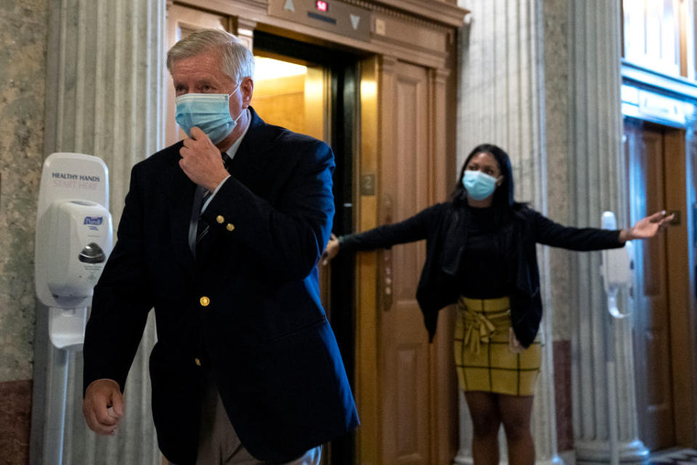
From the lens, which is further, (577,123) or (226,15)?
(577,123)

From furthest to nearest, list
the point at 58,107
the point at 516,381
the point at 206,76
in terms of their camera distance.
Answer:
the point at 516,381
the point at 58,107
the point at 206,76

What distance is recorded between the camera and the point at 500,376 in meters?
3.63

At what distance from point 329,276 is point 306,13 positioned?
1.38 metres

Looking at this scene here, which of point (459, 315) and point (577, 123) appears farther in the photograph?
point (577, 123)

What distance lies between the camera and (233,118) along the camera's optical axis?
5.62 feet

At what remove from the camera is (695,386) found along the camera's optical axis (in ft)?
19.5

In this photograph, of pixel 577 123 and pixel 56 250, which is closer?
pixel 56 250

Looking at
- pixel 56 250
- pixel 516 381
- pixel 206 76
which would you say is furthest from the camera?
pixel 516 381

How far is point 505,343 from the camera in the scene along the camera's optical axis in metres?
3.63

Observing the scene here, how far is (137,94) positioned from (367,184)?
5.48 feet

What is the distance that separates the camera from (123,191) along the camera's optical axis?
9.26ft

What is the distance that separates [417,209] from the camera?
4473 mm

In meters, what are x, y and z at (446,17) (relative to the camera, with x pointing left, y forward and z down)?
(-0.57, 4.68, -1.25)

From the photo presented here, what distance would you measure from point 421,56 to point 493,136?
0.65 m

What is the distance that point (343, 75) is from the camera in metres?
4.43

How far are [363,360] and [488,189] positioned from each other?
1.18 m

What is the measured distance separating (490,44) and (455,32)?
9.5 inches

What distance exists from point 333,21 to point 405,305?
156 cm

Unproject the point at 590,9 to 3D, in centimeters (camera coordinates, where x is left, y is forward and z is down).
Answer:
(-156, 514, -143)

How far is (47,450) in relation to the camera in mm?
2344

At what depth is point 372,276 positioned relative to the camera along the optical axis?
4.28m

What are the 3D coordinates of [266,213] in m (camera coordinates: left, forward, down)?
(0.16, 1.52, -0.04)
